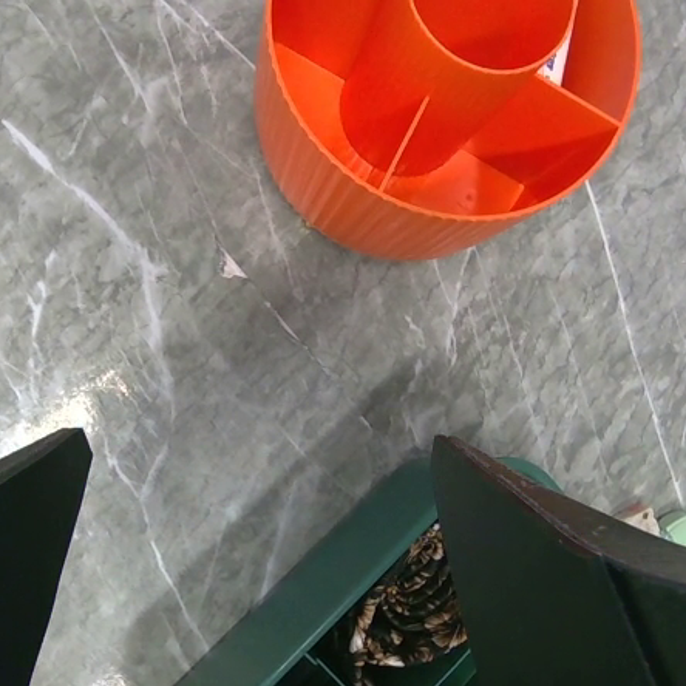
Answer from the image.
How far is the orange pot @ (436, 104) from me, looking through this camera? 22.6 cm
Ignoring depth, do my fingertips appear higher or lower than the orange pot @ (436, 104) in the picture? lower
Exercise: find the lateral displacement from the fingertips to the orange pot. right: 6.2 cm
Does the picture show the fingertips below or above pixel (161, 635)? above
